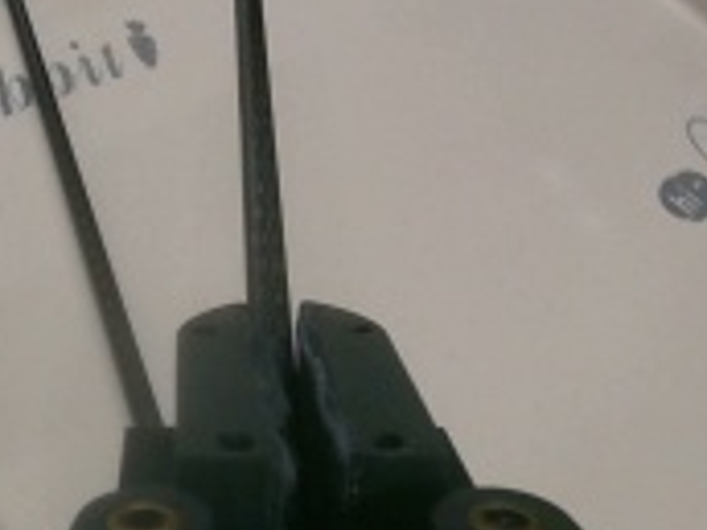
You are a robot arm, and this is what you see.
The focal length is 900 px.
camera range to the spot at x=71, y=252 (inches)	8.3
camera range to the spot at x=585, y=453 (inches)	9.5
camera range to the spot at x=96, y=125 (inches)	9.4
camera range to the spot at x=437, y=108 (inches)	12.0
camera range to the spot at x=265, y=326 (inches)	4.0
camera range to the spot at x=614, y=92 (inches)	13.9
the spot at x=433, y=343 depth from viewpoint (inches)	9.5
